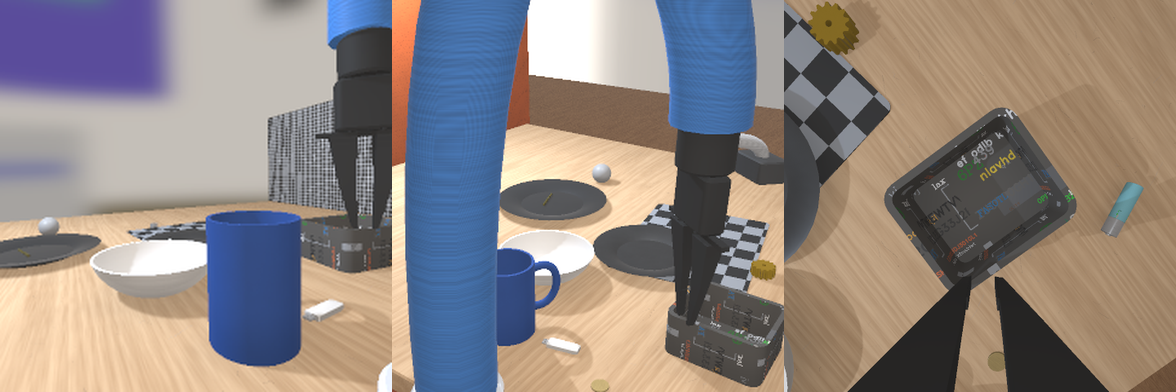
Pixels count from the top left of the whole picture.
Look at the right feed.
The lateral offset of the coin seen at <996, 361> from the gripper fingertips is 1.3cm right.
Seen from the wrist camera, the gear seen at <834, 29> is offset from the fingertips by 12.5cm left.
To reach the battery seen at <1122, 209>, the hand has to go right.
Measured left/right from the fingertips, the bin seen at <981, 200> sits 0.2cm left.
